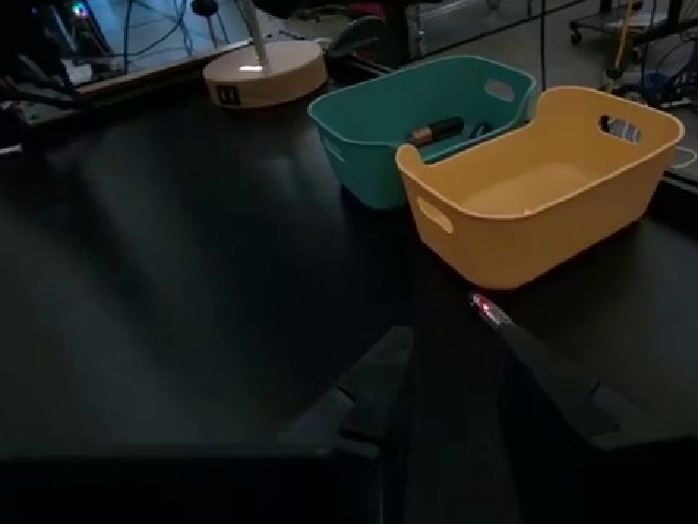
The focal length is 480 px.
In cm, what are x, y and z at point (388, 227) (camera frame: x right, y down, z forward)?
(2.8, -2.4, 32.8)

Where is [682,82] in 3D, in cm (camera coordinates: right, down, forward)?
(155.9, -84.1, 205.5)

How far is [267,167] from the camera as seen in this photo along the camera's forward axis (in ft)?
1.391

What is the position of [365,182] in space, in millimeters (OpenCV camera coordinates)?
(12, -54, 321)

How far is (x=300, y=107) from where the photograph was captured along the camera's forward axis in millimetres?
521

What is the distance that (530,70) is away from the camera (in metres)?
2.550

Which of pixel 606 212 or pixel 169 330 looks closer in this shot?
pixel 606 212

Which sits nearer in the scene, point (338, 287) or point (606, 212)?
point (606, 212)

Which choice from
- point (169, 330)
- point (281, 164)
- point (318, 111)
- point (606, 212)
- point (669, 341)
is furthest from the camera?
point (281, 164)

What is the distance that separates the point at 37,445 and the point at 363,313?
168 millimetres

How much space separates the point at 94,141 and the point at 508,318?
1.593 feet

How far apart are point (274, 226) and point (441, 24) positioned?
3.414 m

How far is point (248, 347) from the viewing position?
265mm

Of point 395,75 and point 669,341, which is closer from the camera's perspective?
point 669,341

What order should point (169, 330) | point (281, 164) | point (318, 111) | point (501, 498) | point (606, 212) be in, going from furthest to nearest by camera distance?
point (281, 164), point (318, 111), point (169, 330), point (606, 212), point (501, 498)

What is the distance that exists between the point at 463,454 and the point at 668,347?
114 mm

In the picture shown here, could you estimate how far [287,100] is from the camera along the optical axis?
53.0 centimetres

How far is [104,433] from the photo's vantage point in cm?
23.8

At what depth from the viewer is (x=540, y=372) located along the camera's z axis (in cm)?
7.5

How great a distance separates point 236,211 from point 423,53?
3024 millimetres

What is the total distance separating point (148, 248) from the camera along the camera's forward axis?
1.174 feet

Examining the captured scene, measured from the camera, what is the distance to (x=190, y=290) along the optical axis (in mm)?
311
